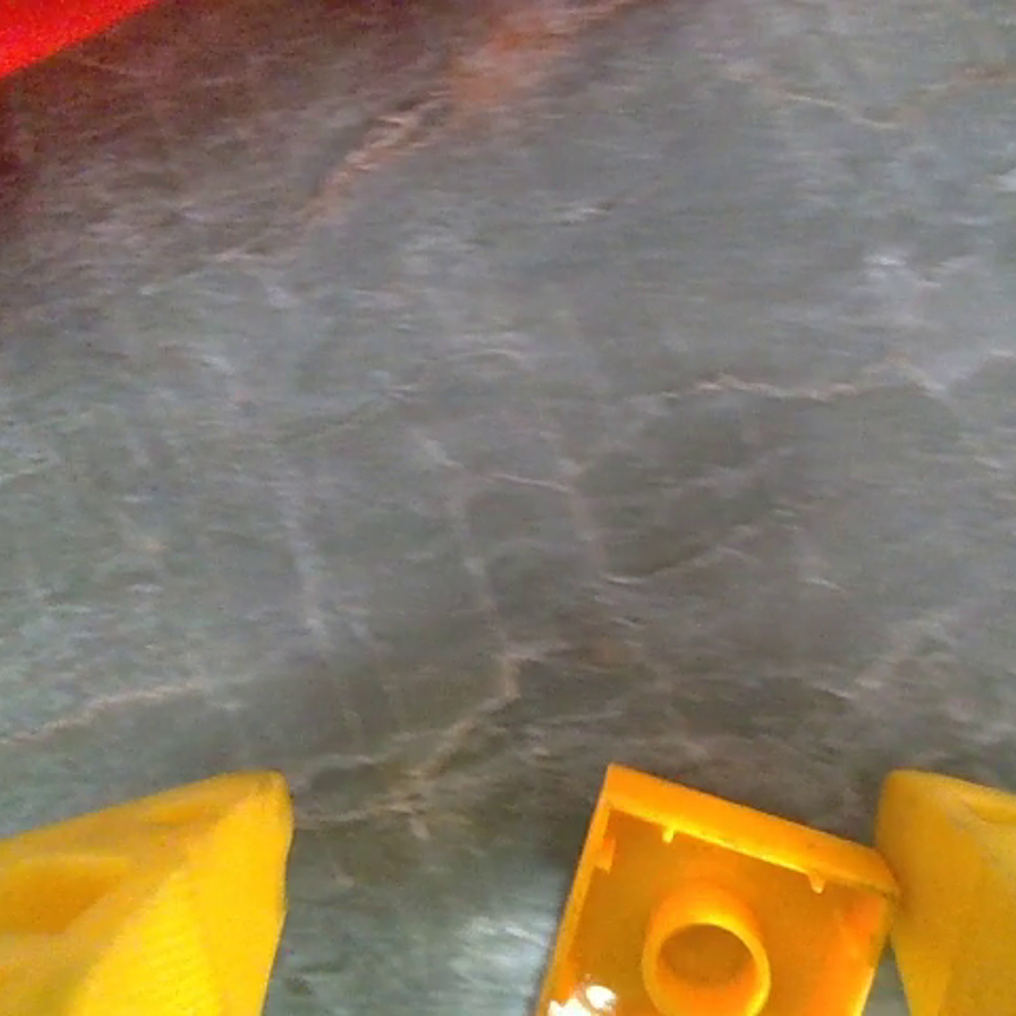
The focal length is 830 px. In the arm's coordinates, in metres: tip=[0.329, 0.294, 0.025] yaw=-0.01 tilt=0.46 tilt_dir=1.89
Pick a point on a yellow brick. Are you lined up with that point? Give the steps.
Yellow brick: pixel (712, 913)
Spot straight below the gripper: (587, 808)
Offset right in the picture ≈ 0.014 m
Offset up in the picture ≈ -0.010 m
Picture right, in the arm's axes = (cos(yaw), sin(yaw)) = (cos(-0.01), sin(-0.01)) = (1.000, -0.010)
Picture up, in the arm's axes = (-sin(yaw), cos(yaw)) = (0.010, 1.000)
Move = offset right × picture right + offset up × picture up = 0.014 × (1.000, -0.010) + (-0.010) × (0.010, 1.000) = (0.014, -0.010) m
New position = tip + move = (0.329, 0.294) + (0.014, -0.010) = (0.343, 0.284) m
Length of the move = √(0.014² + (-0.010)²) = 0.017 m
Lined up (within 0.02 m)? 0.017 < 0.02, so yes
